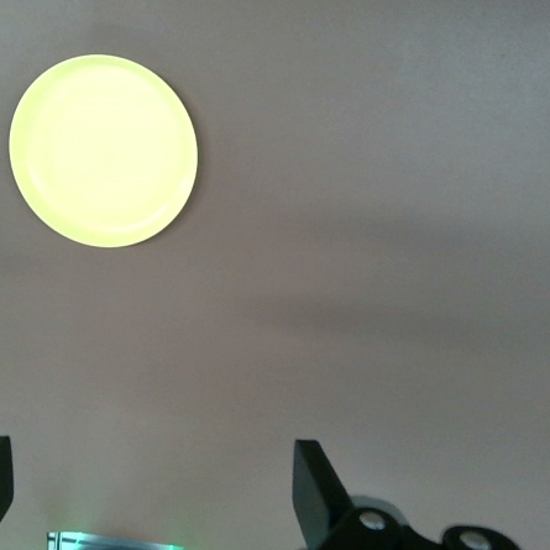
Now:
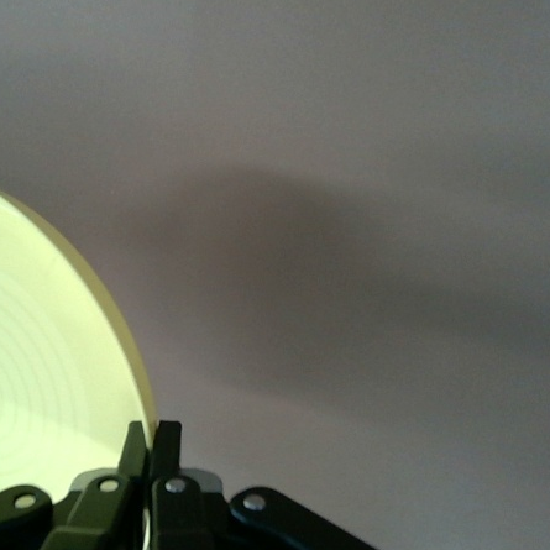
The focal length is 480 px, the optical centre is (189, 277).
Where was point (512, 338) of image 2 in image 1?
[336, 256]
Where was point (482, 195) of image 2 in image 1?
[301, 154]
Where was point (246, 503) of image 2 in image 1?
on the gripper
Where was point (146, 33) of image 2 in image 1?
[55, 45]
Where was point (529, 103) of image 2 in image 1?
[319, 91]
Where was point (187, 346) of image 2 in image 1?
[101, 301]
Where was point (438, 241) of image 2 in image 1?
[278, 190]
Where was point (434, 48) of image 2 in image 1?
[257, 56]
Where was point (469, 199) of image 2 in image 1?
[293, 158]
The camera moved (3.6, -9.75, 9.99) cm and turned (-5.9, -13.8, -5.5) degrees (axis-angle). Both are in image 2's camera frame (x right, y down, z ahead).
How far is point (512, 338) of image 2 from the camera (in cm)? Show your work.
In image 1: (336, 256)
Lens distortion: small
Without the rotation = (336, 256) rotated by (5.9, 13.8, 5.5) degrees = (482, 223)
Disparity in y = 223 - 338 = -115 px
Pixels from centre = 223 - 277 = -54 px
Depth = (focal length · move down - pixels from centre · move ahead) / disparity = (480 · (-9.75) - (-54) · 9.99) / (-115) = (-4680 - (-539.46)) / (-115) = -4140.54 / (-115) = 36.0 cm
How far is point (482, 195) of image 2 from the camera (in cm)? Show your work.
In image 1: (301, 154)
Lens distortion: small
Without the rotation = (301, 154) rotated by (5.9, 13.8, 5.5) degrees = (455, 104)
Disparity in y = 104 - 195 = -91 px
Pixels from centre = 104 - 277 = -173 px
Depth = (focal length · move down - pixels from centre · move ahead) / disparity = (480 · (-9.75) - (-173) · 9.99) / (-91) = (-4680 - (-1728.27)) / (-91) = -2951.73 / (-91) = 32.4 cm
